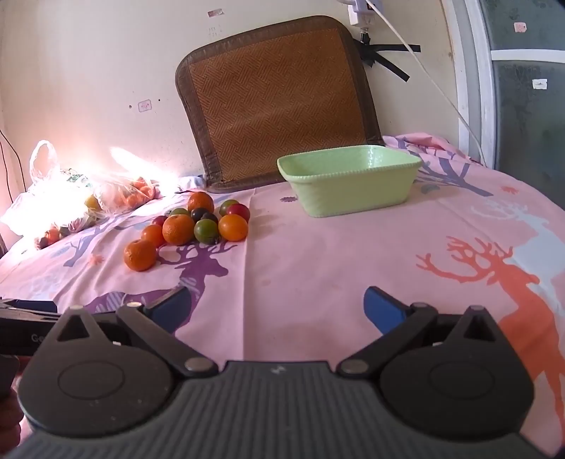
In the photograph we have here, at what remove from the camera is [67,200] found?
18.13 inches

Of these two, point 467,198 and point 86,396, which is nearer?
point 86,396

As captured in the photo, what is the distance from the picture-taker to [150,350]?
6.2 centimetres

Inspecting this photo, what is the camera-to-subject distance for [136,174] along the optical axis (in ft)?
1.877

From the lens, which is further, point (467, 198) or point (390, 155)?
point (390, 155)

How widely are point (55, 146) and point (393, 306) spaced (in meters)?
0.823

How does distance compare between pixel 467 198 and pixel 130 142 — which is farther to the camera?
pixel 130 142

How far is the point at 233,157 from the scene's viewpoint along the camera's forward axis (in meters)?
0.553

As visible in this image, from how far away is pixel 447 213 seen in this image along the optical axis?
25.9 cm

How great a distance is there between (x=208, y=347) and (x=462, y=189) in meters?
0.376

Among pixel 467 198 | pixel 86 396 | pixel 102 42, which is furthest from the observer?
pixel 102 42

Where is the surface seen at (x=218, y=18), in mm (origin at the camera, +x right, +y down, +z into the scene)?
(-122, -448, 426)

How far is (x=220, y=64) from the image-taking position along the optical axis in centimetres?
46.2

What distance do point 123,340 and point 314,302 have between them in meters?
0.138

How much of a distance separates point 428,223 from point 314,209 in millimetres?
131

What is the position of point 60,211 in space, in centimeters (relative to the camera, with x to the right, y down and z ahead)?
(-48.1, -3.3, 44.5)

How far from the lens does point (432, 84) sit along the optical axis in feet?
1.597

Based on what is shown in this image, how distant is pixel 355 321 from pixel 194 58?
0.560m

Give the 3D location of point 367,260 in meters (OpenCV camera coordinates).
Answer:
(0.079, 0.029, 0.217)

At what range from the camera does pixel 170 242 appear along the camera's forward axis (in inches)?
11.58

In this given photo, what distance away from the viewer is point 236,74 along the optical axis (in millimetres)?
474

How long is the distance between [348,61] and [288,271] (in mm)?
471

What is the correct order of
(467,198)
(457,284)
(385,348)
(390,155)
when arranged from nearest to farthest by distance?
(385,348), (457,284), (467,198), (390,155)
